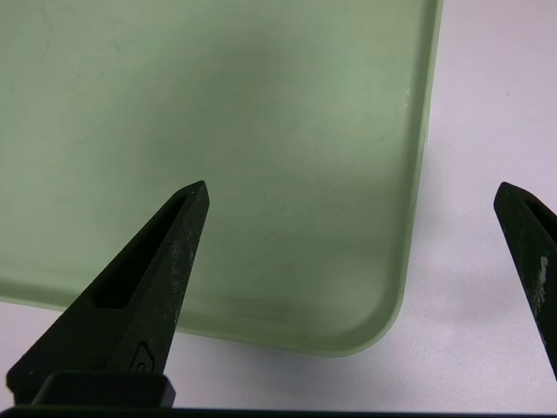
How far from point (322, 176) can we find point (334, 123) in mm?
28

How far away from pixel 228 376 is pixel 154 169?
116mm

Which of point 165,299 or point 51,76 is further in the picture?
point 51,76

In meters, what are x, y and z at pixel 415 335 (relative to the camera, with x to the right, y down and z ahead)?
(0.069, 0.063, 0.182)

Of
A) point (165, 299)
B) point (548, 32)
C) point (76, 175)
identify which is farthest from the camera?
point (76, 175)

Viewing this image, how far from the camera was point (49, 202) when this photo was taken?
21.8cm

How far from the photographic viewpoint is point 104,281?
0.270 ft

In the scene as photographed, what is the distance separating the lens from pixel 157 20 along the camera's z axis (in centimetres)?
21.0

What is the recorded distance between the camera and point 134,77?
21.1 cm

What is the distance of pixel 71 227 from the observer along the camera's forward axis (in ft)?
0.705

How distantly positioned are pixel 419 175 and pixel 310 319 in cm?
9.1

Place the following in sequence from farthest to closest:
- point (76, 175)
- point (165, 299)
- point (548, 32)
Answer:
point (76, 175) → point (548, 32) → point (165, 299)

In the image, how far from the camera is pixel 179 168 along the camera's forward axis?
0.205 meters

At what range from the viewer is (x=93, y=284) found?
0.081m

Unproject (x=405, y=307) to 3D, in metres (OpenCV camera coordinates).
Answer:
(0.064, 0.050, 0.183)

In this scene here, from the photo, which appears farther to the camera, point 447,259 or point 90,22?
point 90,22

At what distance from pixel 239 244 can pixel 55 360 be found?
0.439ft

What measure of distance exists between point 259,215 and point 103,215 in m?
0.085

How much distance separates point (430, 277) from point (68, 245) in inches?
7.56

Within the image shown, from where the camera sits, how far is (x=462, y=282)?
0.587 ft

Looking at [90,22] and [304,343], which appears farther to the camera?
[90,22]

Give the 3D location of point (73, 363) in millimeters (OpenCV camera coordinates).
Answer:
(-33, 25, 65)

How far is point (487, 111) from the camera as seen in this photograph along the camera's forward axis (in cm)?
18.0
